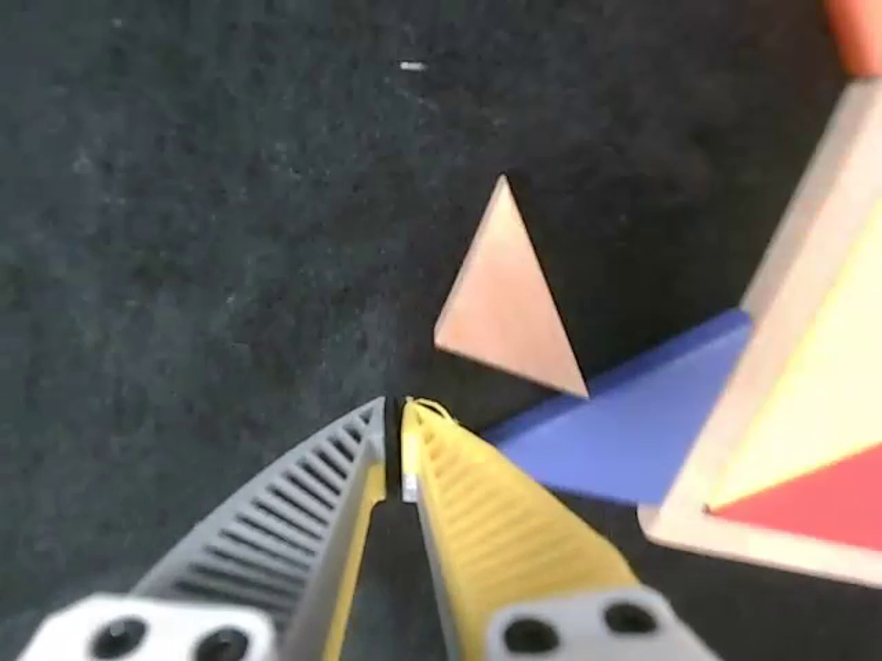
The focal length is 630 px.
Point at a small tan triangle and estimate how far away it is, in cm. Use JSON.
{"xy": [507, 296], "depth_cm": 12.7}
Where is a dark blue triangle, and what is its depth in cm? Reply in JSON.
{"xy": [620, 428], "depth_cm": 13.2}
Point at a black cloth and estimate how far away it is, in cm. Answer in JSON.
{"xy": [208, 208], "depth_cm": 12.1}
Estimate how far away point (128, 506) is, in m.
0.151
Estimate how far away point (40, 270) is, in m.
0.126
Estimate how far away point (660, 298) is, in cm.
12.8
